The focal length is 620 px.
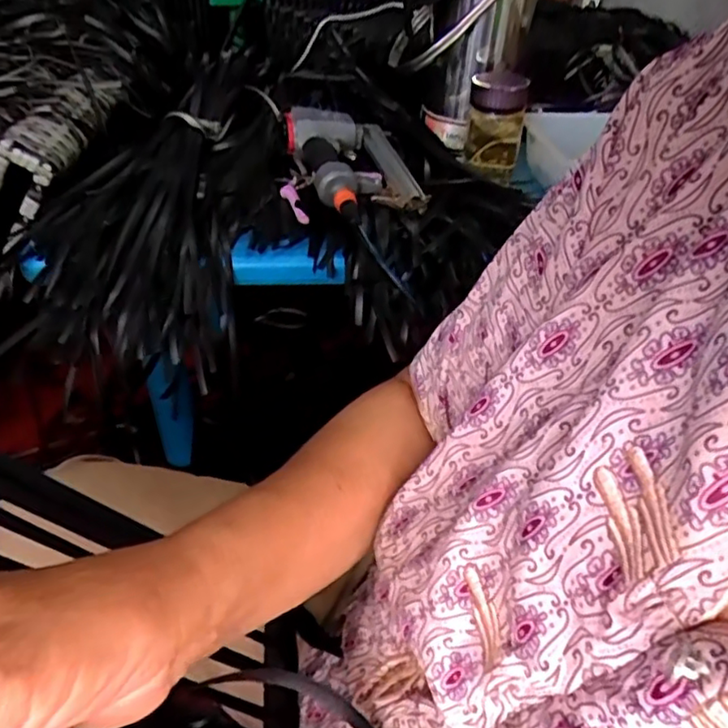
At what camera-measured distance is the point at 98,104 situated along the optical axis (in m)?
0.880

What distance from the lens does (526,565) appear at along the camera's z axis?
204 millimetres

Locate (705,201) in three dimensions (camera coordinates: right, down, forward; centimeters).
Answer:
(11.2, -5.3, 20.1)

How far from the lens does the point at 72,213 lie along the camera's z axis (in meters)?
0.740

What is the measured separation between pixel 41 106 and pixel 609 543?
864 millimetres

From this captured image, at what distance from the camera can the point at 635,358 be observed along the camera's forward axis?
0.625 feet

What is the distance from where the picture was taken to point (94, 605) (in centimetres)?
18.9

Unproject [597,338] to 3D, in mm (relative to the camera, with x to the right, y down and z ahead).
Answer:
(85, -9, 224)

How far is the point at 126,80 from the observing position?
0.935 m

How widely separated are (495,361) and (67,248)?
576mm

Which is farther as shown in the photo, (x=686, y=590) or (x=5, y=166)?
(x=5, y=166)

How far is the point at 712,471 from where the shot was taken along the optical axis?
6.28 inches

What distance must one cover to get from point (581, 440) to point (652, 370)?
0.031m

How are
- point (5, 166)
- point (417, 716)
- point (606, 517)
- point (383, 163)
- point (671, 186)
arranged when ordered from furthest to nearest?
point (383, 163) > point (5, 166) > point (417, 716) > point (671, 186) > point (606, 517)

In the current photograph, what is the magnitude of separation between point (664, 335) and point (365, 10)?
1290 mm

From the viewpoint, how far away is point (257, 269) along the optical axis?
0.747m

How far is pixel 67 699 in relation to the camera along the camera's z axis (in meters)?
0.175

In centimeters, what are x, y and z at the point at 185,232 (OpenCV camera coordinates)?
(-21.3, -15.7, 73.5)

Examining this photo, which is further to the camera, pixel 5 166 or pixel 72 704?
pixel 5 166

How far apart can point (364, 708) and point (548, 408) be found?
0.162 metres

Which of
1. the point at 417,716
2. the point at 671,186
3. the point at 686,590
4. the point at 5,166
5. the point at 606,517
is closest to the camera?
the point at 686,590

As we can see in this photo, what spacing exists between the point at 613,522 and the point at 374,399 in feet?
0.656

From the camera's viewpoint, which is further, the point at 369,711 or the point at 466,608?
the point at 369,711
